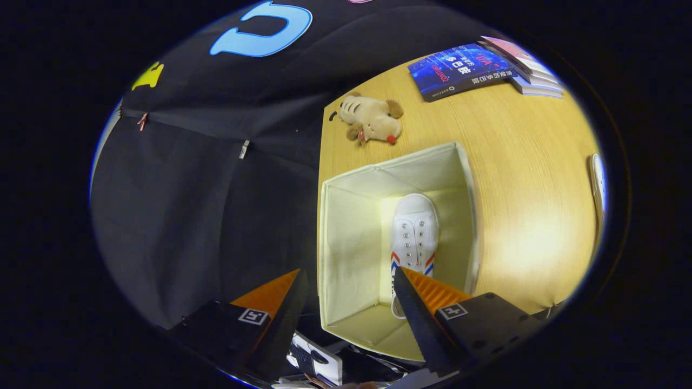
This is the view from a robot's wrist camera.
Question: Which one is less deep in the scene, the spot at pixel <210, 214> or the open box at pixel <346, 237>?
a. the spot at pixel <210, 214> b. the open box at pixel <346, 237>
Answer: b.

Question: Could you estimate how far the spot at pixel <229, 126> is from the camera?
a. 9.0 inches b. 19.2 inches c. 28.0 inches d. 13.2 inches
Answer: c.

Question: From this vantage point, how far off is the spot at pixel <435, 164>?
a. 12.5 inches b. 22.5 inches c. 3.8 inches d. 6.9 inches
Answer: d.

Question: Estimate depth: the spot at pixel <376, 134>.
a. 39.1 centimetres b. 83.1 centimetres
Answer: a.

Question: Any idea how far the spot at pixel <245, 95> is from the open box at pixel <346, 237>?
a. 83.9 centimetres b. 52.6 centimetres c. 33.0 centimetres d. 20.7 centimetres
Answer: a.

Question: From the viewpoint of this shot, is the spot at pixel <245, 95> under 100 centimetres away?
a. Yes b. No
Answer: a.

